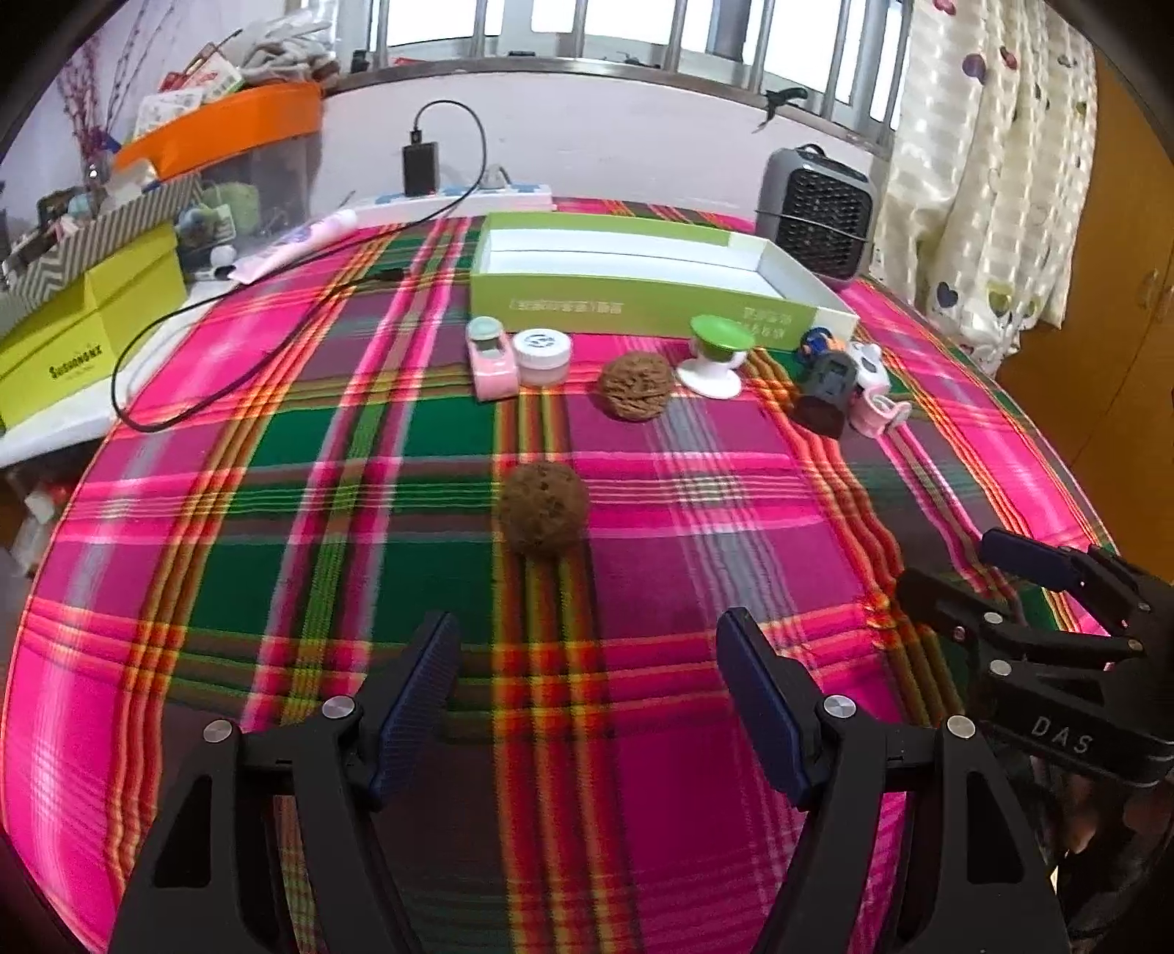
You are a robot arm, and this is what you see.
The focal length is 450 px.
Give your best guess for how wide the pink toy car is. 1.9cm
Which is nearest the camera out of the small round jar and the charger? the small round jar
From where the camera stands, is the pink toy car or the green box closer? the pink toy car
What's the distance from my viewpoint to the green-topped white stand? 19.4cm
